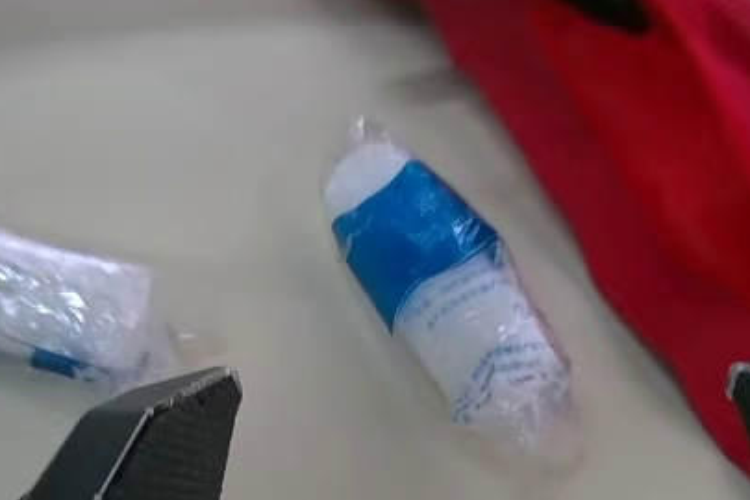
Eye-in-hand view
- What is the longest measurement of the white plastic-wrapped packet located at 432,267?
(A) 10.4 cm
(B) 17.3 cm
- (A)
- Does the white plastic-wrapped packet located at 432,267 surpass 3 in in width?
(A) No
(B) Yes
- (A)
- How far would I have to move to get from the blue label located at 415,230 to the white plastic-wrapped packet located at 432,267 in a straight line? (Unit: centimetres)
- 1.1 cm
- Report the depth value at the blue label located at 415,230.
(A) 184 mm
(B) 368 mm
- (A)
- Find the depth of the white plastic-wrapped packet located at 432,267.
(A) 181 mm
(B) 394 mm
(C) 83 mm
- (A)
